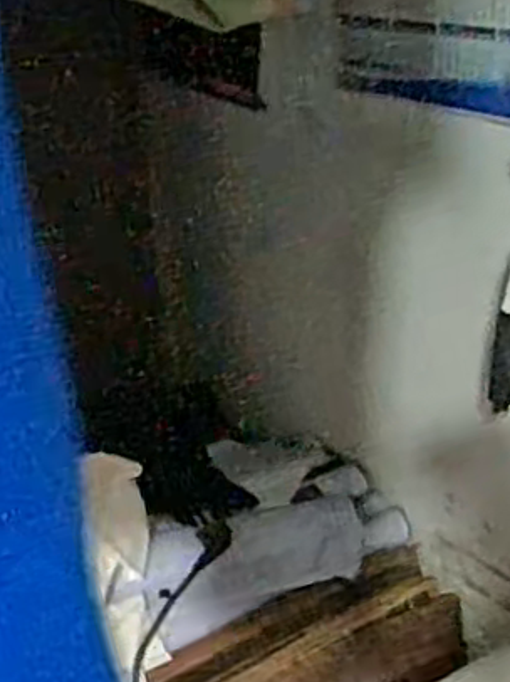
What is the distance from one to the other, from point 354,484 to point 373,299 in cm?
24.3

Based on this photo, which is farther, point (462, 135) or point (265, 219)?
point (265, 219)

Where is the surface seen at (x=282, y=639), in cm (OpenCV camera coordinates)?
(3.0, 32.5, 115.2)

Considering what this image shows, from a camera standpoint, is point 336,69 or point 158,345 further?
point 158,345

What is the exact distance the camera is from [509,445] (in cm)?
115.3

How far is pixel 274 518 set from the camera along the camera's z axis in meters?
1.308

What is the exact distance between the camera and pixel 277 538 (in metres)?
1.300

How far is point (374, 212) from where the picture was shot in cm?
121.0

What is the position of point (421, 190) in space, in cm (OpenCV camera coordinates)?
(17.9, -16.0, 114.7)

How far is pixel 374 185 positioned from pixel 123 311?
0.337 metres

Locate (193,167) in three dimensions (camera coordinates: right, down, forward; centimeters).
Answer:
(-7.3, -20.9, 131.5)

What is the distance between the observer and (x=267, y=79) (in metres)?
1.237

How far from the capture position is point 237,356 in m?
1.337

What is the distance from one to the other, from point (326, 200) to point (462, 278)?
0.198 metres

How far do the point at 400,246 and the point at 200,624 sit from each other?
49.5 centimetres

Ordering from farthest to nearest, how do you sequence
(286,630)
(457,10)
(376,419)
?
(376,419), (286,630), (457,10)

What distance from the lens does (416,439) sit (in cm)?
126.5

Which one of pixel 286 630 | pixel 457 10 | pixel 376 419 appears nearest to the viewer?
pixel 457 10

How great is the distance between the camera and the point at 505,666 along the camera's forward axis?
1002mm

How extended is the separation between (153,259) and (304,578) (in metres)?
0.435

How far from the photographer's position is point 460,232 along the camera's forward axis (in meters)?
1.121

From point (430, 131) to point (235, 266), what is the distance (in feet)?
1.086

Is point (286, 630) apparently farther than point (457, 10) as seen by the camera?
Yes
